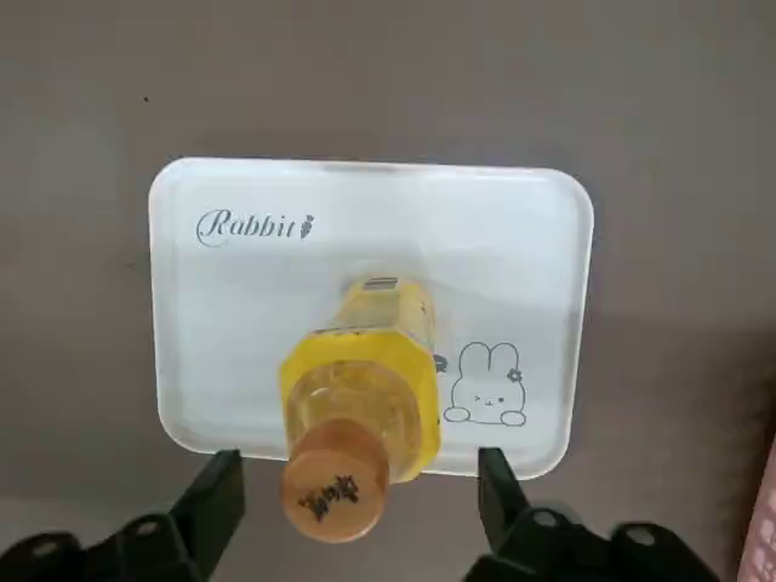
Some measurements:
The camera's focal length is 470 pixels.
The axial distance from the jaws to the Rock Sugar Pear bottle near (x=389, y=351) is 1.5 centimeters.
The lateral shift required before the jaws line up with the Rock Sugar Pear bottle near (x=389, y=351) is 0.9 centimeters right.
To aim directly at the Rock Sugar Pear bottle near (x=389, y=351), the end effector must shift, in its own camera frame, up.
